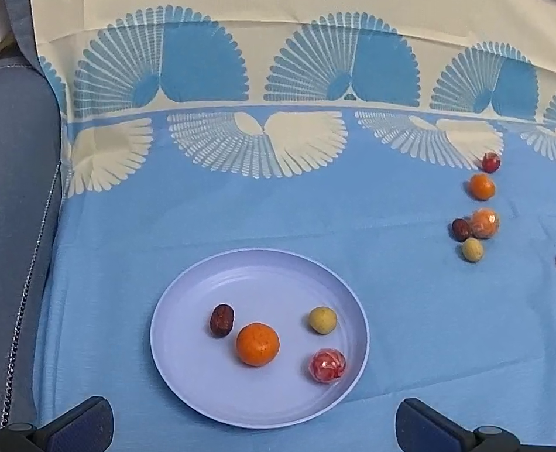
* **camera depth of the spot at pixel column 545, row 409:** 34 centimetres
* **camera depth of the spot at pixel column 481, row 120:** 76 centimetres
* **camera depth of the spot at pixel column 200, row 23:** 59 centimetres
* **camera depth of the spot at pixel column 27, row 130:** 47 centimetres
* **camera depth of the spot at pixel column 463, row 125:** 73 centimetres
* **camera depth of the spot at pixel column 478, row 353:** 39 centimetres
